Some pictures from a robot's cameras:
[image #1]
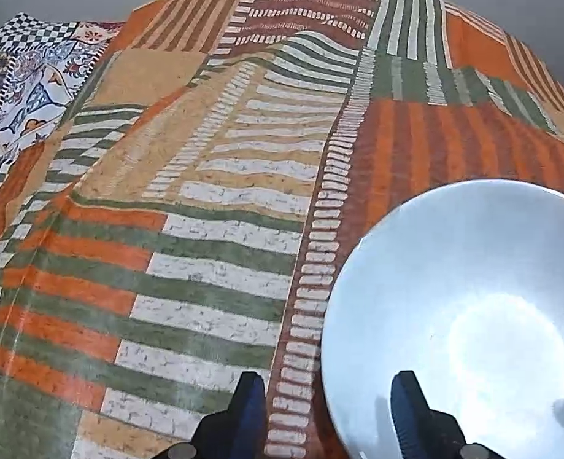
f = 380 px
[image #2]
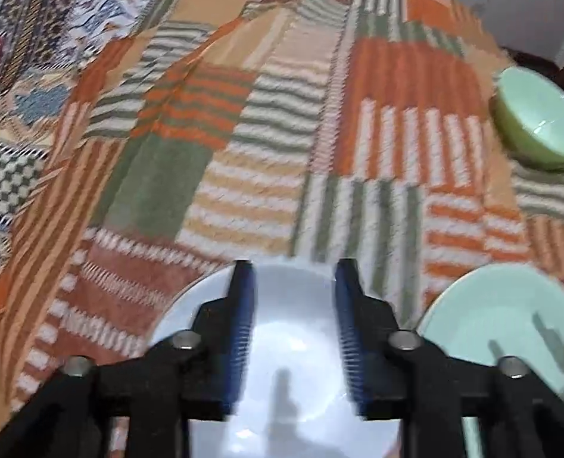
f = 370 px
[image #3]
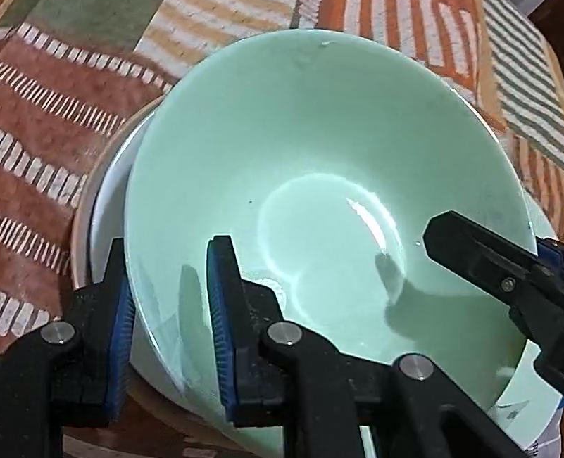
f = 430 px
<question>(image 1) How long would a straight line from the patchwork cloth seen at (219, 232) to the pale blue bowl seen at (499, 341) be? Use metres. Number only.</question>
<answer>0.146</answer>
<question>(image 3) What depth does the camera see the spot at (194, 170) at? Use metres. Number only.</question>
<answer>0.134</answer>
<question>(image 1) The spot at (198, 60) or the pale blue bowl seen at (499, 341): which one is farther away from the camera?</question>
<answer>spot at (198, 60)</answer>
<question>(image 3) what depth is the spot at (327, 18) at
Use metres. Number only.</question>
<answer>0.294</answer>
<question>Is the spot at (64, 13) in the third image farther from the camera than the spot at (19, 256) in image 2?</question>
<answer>no</answer>
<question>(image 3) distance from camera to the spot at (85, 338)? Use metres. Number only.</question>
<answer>0.078</answer>
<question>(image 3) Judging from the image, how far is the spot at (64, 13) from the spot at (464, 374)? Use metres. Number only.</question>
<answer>0.261</answer>
